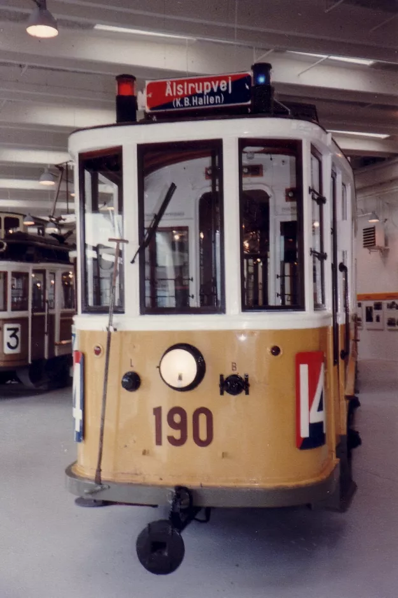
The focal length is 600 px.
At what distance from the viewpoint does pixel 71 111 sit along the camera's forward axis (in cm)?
1042

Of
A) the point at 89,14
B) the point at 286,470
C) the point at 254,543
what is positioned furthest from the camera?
the point at 89,14

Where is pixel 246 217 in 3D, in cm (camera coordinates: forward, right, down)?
(330, 26, -45)

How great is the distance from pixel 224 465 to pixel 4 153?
11.4 m

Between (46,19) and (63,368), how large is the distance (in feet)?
22.8

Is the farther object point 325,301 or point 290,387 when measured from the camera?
point 325,301

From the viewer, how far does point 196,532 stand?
155 inches

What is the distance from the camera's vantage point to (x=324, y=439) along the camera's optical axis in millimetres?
3309

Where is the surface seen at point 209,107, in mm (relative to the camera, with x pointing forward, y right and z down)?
(3369, 57, -1074)

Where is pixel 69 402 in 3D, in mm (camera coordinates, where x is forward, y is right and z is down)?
(9219, -1994, 1588)

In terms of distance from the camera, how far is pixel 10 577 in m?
3.32

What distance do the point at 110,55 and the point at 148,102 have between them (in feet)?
15.9

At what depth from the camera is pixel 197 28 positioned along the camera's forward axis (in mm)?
7234

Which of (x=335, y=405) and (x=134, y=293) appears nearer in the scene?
(x=134, y=293)

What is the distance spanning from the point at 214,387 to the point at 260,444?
1.26 feet

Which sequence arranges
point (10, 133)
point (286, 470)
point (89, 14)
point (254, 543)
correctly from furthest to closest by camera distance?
point (10, 133) → point (89, 14) → point (254, 543) → point (286, 470)

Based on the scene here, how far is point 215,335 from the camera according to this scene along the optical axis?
10.5ft

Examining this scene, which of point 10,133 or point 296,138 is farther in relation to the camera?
point 10,133

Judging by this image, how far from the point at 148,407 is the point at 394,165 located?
38.5 feet

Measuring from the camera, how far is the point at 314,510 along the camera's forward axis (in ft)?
14.1

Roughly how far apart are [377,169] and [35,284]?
837 cm

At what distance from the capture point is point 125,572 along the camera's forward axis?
11.0ft

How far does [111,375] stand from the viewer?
3309 mm
